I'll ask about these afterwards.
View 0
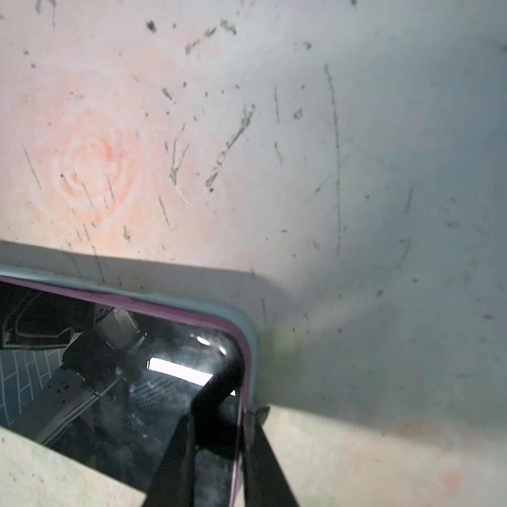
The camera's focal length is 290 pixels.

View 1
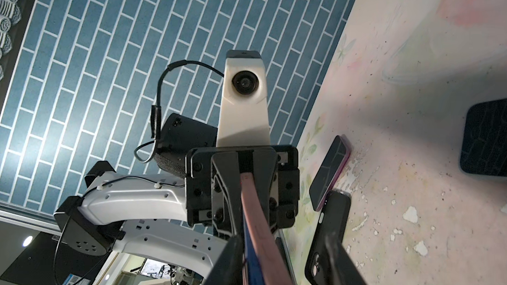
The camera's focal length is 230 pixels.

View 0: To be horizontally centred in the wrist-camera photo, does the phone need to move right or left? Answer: right
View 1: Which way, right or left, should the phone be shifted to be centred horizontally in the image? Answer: left
